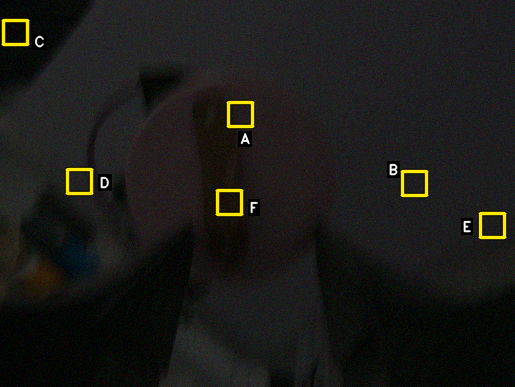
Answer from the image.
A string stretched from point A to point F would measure 0.041 metres.
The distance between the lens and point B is 0.637 metres.
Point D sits 0.787 metres from the camera.
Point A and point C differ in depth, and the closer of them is point A.
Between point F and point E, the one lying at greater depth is point E.
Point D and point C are 2.212 metres apart.
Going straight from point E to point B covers 0.185 metres.
